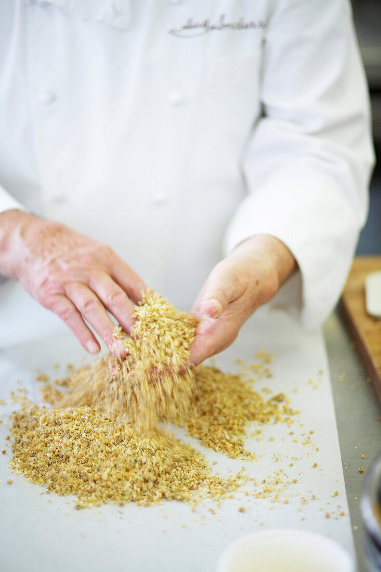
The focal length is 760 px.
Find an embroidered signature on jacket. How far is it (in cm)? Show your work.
Position in the image: (209, 27)
Opposite edges: (168, 31), (264, 22)
Span in the image = sqrt((264 - 168)^2 + (31 - 22)^2) = 96 px
Physical span ≈ 12.5 cm
Depth = focal length * physical span / span in the image = 760 * 12.5 / 96 = 99.0 cm
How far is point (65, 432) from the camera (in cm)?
83.4
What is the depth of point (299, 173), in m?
1.038
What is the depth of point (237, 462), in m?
0.836
